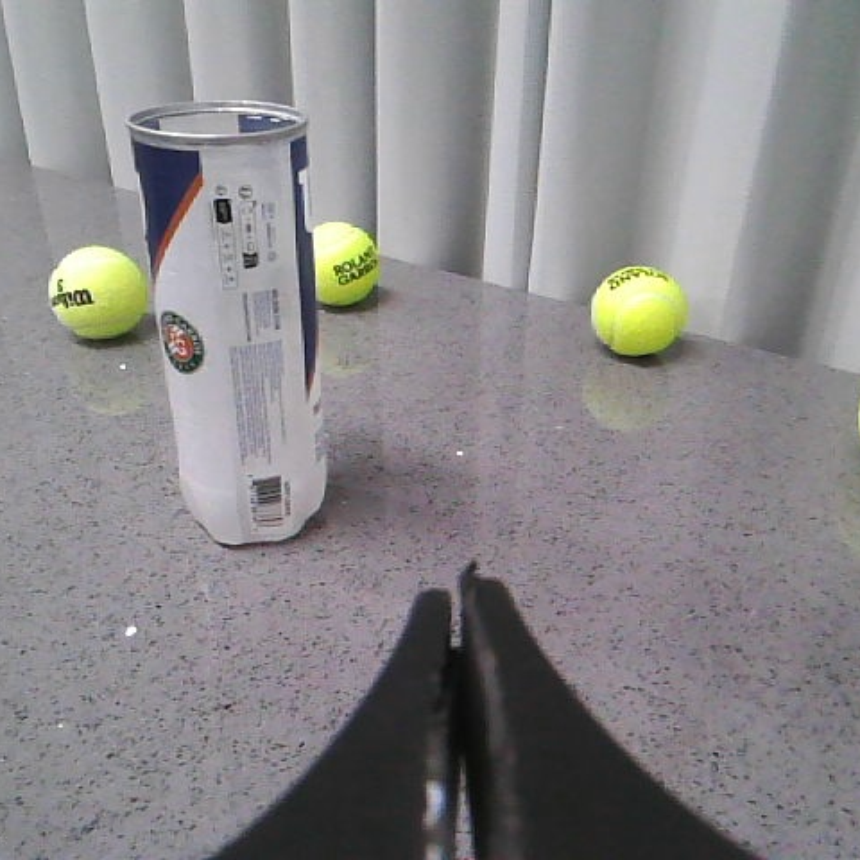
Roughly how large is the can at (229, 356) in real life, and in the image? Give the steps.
Physical size: about 21.2 cm
Edge pixels: (215, 102), (241, 544)
Size in the image = sqrt((241 - 215)^2 + (544 - 102)^2) = 443 px
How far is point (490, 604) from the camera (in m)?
0.107
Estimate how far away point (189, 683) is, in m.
0.374
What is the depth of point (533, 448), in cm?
54.4
